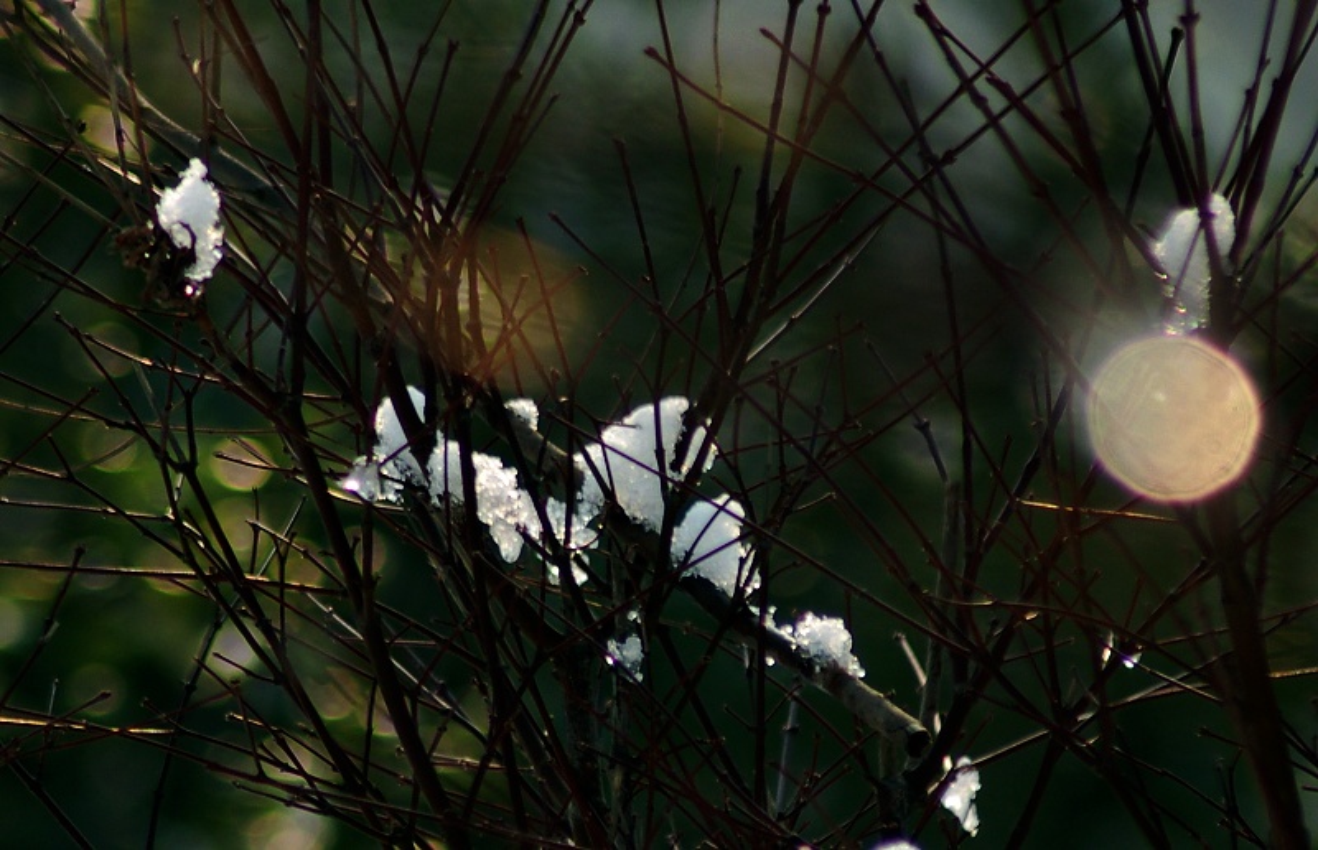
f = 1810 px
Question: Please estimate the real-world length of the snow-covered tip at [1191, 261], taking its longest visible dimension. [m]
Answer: approximately 0.042 meters

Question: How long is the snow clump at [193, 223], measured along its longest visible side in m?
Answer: approximately 0.039 meters

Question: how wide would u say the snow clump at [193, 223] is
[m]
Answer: approximately 0.018 meters

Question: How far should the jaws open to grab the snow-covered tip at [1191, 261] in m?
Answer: approximately 0.020 meters

